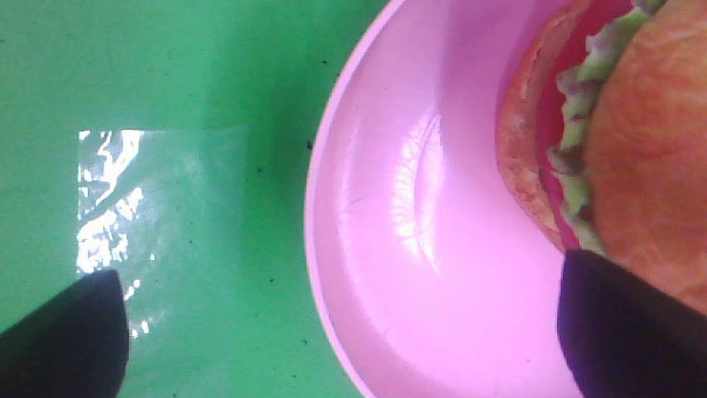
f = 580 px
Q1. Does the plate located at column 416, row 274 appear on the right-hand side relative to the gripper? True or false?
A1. True

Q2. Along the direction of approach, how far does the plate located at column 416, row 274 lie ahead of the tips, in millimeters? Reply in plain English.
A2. Along where the gripper points, the separation between its tips and the plate located at column 416, row 274 is 91 mm.

